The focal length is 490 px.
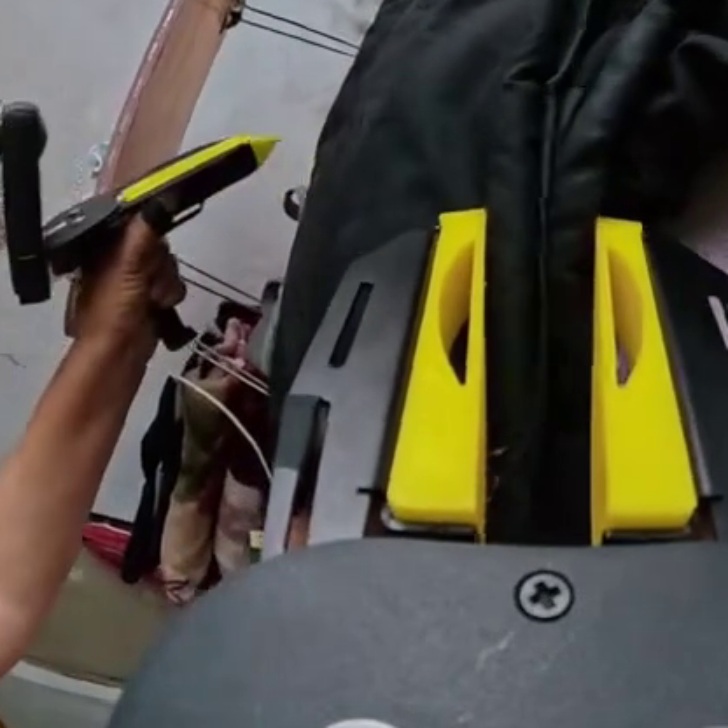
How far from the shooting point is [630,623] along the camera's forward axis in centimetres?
4.6

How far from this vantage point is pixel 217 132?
132.3 centimetres

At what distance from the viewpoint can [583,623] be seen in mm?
47

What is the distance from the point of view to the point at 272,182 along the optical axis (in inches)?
54.85

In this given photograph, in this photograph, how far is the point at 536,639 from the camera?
1.88 inches

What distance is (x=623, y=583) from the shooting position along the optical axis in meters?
0.048
